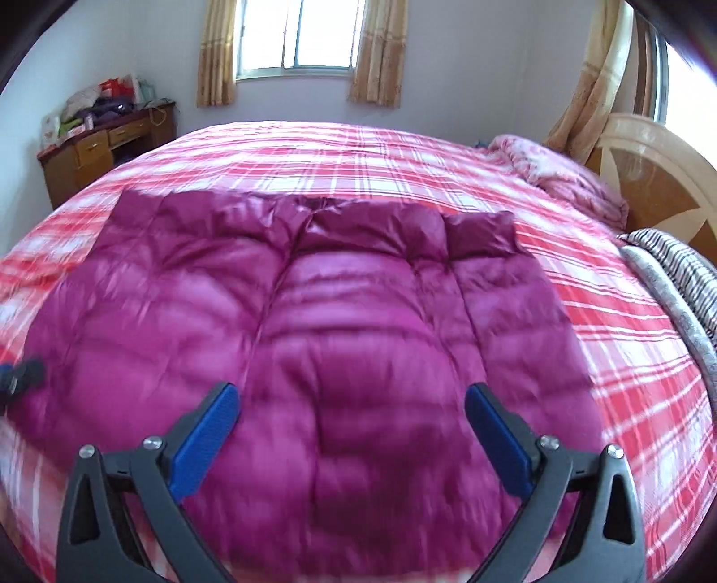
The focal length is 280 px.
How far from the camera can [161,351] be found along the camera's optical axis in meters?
0.129

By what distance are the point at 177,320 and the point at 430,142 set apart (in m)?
1.123

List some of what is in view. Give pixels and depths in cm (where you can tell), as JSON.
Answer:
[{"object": "striped blanket", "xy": [676, 278]}, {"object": "wooden headboard", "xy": [649, 175]}, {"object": "pink floral quilt", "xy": [556, 175], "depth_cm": 63.7}, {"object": "jacket", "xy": [350, 340], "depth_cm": 14.2}, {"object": "window", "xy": [300, 38]}]

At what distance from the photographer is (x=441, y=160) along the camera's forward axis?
2.222 ft

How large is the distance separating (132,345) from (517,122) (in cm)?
242.7

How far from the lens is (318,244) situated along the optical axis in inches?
8.37

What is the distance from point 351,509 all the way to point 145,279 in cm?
20.6

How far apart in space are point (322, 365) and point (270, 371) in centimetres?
2.7

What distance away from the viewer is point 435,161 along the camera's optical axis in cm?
65.3

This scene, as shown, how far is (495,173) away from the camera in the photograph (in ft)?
2.273

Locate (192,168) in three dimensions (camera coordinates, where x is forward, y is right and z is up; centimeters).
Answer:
(47.4, -34.5, 30.0)

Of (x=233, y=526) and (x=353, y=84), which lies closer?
(x=233, y=526)

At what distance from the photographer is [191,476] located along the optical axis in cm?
6.1

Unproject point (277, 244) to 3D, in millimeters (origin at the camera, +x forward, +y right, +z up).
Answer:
(207, -57, 48)

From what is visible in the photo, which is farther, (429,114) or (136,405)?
(429,114)

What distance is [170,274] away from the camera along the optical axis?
175 millimetres

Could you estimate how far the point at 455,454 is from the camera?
0.349 feet

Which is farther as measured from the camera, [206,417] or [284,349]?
[284,349]
